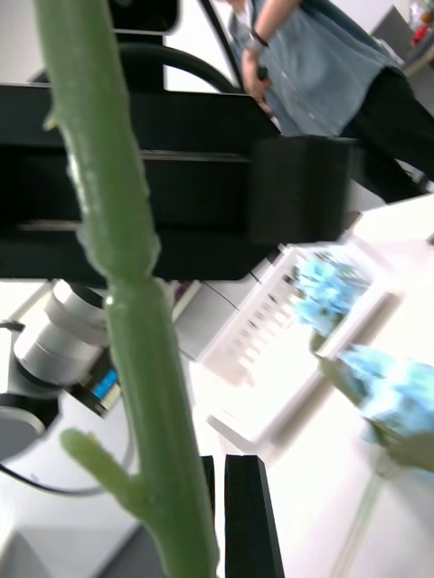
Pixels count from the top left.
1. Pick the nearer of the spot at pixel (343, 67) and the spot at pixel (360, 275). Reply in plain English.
The spot at pixel (360, 275), I think.
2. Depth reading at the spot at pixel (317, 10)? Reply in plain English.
113.4 cm from the camera.
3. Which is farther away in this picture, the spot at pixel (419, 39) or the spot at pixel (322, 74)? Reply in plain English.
It would be the spot at pixel (419, 39).
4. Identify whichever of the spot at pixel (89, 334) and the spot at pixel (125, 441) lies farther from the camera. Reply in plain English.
The spot at pixel (125, 441) is deeper.
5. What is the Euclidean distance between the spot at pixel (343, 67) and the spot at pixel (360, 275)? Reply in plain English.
94.8 cm
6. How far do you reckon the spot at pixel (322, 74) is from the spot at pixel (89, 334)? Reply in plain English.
Roughly 131.2 cm in a straight line.
